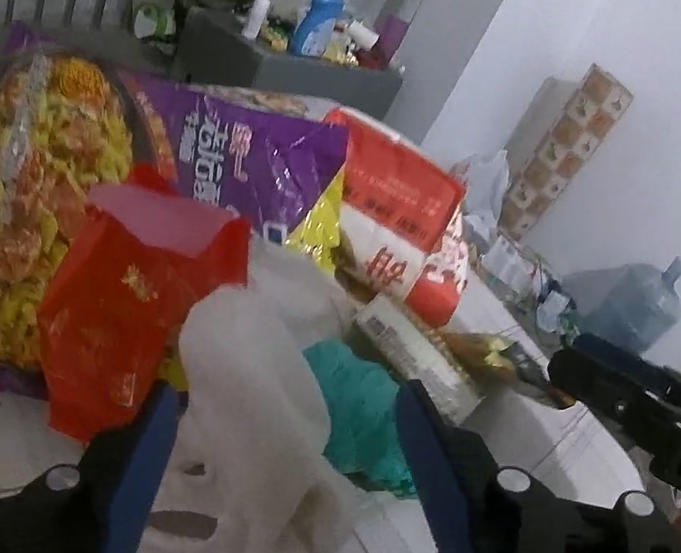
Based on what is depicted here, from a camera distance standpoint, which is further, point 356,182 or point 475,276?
point 475,276

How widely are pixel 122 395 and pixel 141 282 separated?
44mm

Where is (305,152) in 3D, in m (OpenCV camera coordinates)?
(-0.020, -0.074, 0.266)

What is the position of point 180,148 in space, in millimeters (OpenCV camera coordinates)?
(-85, -70, 229)

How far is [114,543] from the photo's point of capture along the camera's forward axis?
6.0cm

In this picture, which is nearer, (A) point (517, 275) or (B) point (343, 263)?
(B) point (343, 263)

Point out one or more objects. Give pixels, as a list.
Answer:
- large clear water jug (640, 298)

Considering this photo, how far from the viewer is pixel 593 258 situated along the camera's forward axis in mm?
1540

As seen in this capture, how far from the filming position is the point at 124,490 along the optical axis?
2.72 inches

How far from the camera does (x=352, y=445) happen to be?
0.169 metres

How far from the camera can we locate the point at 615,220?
144.8 cm

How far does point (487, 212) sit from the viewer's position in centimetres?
157.6

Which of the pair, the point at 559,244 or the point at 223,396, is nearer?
the point at 223,396

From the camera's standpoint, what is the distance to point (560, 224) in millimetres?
1618

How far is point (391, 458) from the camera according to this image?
0.573ft

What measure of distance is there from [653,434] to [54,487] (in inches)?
7.27

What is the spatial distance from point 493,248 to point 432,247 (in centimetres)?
122.5

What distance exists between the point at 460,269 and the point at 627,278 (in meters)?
1.385
